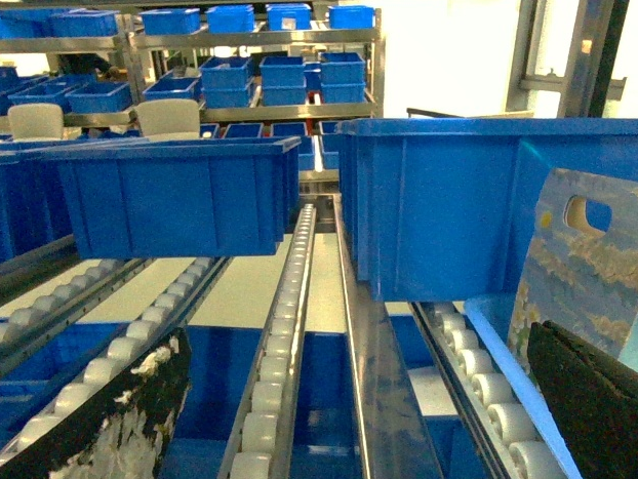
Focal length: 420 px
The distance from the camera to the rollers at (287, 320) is 43 cm.
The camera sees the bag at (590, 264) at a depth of 23 cm.
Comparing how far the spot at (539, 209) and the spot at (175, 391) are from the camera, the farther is the spot at (539, 209).
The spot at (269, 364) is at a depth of 35 cm.
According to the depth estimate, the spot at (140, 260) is 71 cm from the camera.
